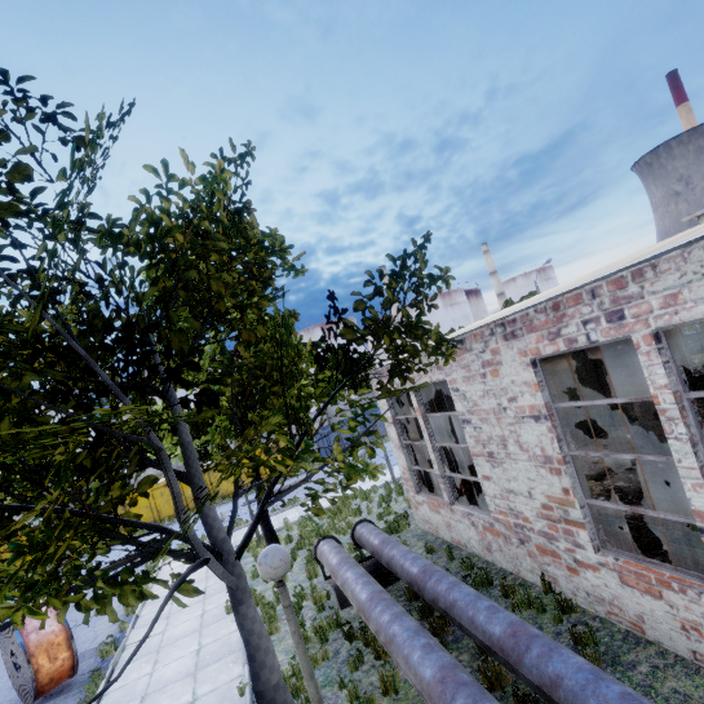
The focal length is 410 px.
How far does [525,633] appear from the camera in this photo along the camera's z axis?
4684mm

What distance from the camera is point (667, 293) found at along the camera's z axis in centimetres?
427

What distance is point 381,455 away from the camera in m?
26.5

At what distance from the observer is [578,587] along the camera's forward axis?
6.62 meters

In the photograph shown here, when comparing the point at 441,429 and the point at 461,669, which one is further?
the point at 441,429

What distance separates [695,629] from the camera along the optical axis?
486 cm

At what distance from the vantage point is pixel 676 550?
23.3ft

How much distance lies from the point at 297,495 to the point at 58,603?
2046 cm

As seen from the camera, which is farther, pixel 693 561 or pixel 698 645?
pixel 693 561

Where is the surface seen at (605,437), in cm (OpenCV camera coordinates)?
(943, 320, 1489)

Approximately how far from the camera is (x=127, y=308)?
3.56 m

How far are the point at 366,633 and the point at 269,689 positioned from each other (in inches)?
139

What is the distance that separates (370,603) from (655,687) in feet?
12.7

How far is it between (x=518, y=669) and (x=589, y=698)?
3.18ft

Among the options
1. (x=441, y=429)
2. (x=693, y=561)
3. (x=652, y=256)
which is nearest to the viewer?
(x=652, y=256)

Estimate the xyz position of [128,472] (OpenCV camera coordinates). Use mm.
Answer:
(-2189, 1193, 4107)

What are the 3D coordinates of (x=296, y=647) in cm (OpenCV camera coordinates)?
(-51, 278, 378)

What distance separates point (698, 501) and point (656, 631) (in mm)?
2358

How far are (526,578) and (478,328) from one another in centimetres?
511

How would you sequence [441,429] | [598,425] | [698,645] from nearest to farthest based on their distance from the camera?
1. [698,645]
2. [441,429]
3. [598,425]

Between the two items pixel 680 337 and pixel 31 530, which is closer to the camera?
pixel 31 530

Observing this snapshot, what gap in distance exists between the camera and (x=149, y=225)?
18.1 ft

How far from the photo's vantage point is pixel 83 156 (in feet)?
8.31
